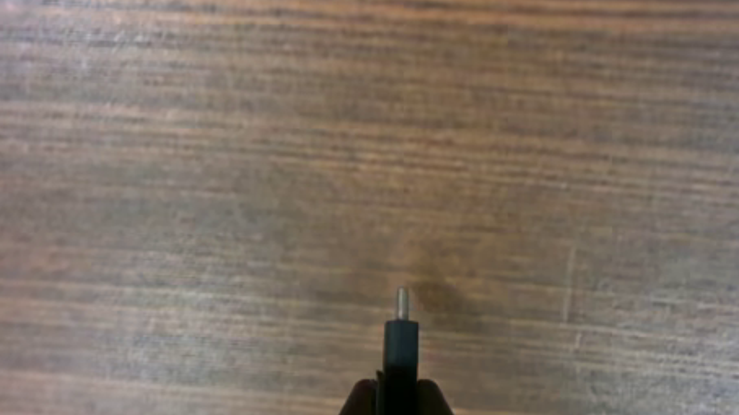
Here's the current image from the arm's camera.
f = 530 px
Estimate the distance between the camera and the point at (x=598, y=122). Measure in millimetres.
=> 97 mm.
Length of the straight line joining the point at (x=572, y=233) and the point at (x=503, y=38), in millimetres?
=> 41 mm.
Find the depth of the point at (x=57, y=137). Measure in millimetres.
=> 110 mm.
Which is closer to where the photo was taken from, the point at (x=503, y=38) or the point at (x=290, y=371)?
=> The point at (x=503, y=38).
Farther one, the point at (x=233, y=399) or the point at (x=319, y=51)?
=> The point at (x=233, y=399).
